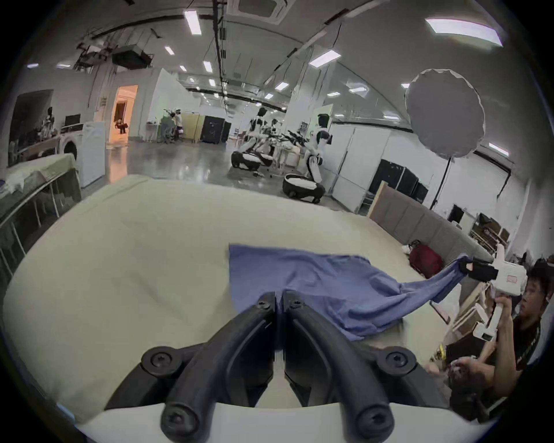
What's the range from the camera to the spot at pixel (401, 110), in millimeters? 5295 millimeters
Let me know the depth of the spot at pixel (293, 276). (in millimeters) 457 millimeters
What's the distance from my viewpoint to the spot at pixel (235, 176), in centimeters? 307.1 centimeters
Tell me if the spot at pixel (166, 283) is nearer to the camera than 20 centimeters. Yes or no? no
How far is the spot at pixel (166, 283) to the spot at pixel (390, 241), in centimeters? 128.1 centimeters
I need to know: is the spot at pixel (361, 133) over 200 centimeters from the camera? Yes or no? yes
